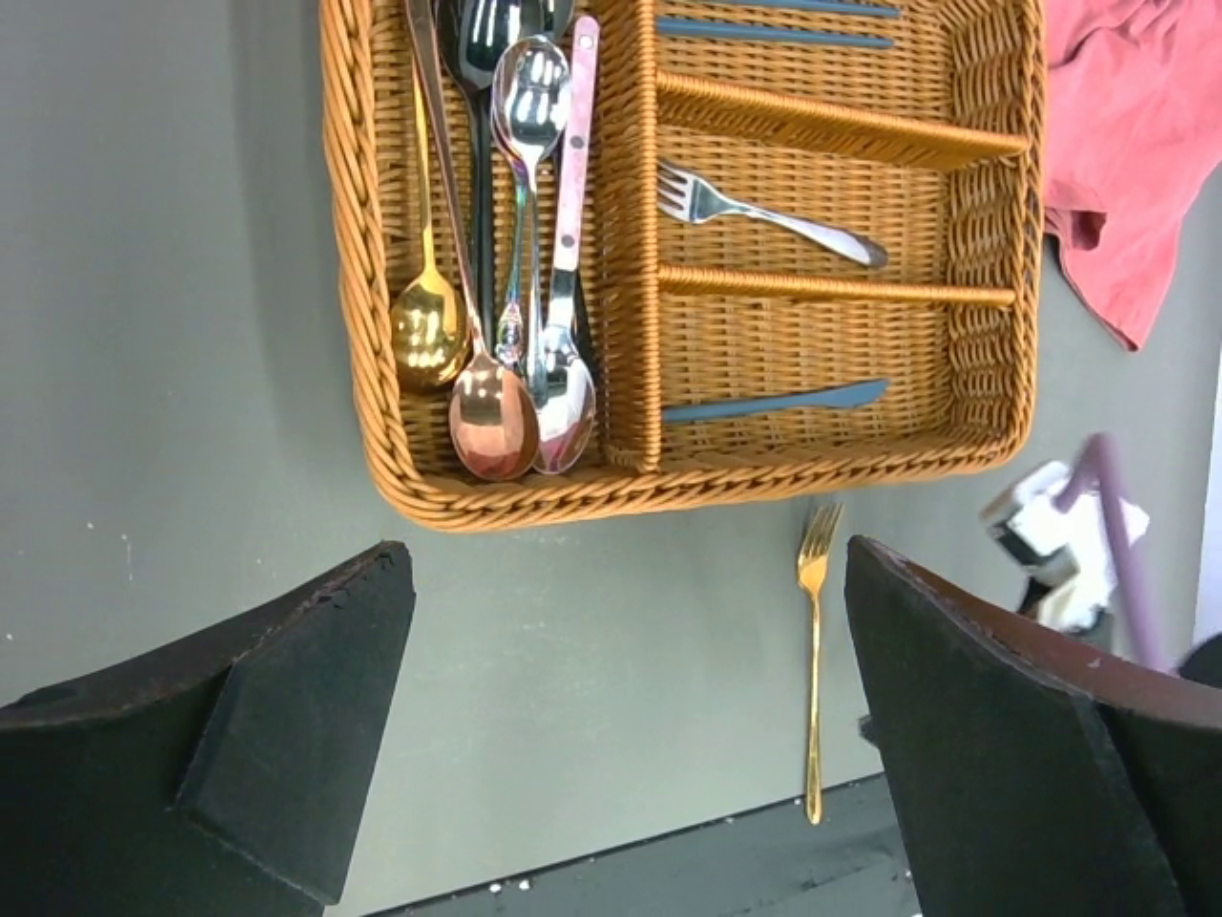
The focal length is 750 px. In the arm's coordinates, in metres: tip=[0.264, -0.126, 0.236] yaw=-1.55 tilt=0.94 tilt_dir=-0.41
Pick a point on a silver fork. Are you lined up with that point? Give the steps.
Silver fork: at (690, 199)
Going straight down, the gripper lands at: (427, 493)
Gap right in the image: about 0.151 m
Gap up in the image: about 0.144 m
Image right, in the arm's axes = (cos(yaw), sin(yaw)) = (cos(-1.55), sin(-1.55)) = (0.021, -1.000)
Image up, in the arm's axes = (-sin(yaw), cos(yaw)) = (1.000, 0.021)
Move = gap right * image right + gap up * image up = 0.151 * (0.021, -1.000) + 0.144 * (1.000, 0.021) = (0.147, -0.148) m
Goal = tip + move = (0.264, -0.126) + (0.147, -0.148) = (0.411, -0.274) m
Length of the move = sqrt(0.147^2 + (-0.148)^2) = 0.209 m
Lined up (within 0.02 m)? 0.209 >= 0.02, so no
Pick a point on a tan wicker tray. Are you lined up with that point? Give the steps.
Tan wicker tray: at (905, 144)
Going straight down, the gripper lands at: (427, 493)
Gap right in the image: about 0.274 m
Gap up in the image: about 0.183 m
Image right, in the arm's axes = (cos(yaw), sin(yaw)) = (cos(-1.55), sin(-1.55)) = (0.021, -1.000)
Image up, in the arm's axes = (-sin(yaw), cos(yaw)) = (1.000, 0.021)
Move = gap right * image right + gap up * image up = 0.274 * (0.021, -1.000) + 0.183 * (1.000, 0.021) = (0.189, -0.270) m
Goal = tip + move = (0.264, -0.126) + (0.189, -0.270) = (0.453, -0.396) m
Length of the move = sqrt(0.189^2 + (-0.270)^2) = 0.330 m
Lined up (within 0.02 m)? 0.330 >= 0.02, so no
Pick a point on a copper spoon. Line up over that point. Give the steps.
Copper spoon: at (493, 428)
Going straight down, the gripper lands at: (427, 493)
Gap right in the image: about 0.035 m
Gap up in the image: about 0.025 m
Image right, in the arm's axes = (cos(yaw), sin(yaw)) = (cos(-1.55), sin(-1.55)) = (0.021, -1.000)
Image up, in the arm's axes = (-sin(yaw), cos(yaw)) = (1.000, 0.021)
Move = gap right * image right + gap up * image up = 0.035 * (0.021, -1.000) + 0.025 * (1.000, 0.021) = (0.026, -0.034) m
Goal = tip + move = (0.264, -0.126) + (0.026, -0.034) = (0.290, -0.160) m
Length of the move = sqrt(0.026^2 + (-0.034)^2) = 0.043 m
Lined up before moving (within 0.02 m)? 0.043 >= 0.02, so no
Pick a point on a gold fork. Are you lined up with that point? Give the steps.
Gold fork: at (812, 558)
Going straight down, the gripper lands at: (427, 493)
Gap right in the image: about 0.252 m
Gap up in the image: about -0.057 m
Image right, in the arm's axes = (cos(yaw), sin(yaw)) = (cos(-1.55), sin(-1.55)) = (0.021, -1.000)
Image up, in the arm's axes = (-sin(yaw), cos(yaw)) = (1.000, 0.021)
Move = gap right * image right + gap up * image up = 0.252 * (0.021, -1.000) + (-0.057) * (1.000, 0.021) = (-0.052, -0.253) m
Goal = tip + move = (0.264, -0.126) + (-0.052, -0.253) = (0.212, -0.379) m
Length of the move = sqrt((-0.052)^2 + (-0.253)^2) = 0.258 m
Lined up (within 0.02 m)? 0.258 >= 0.02, so no
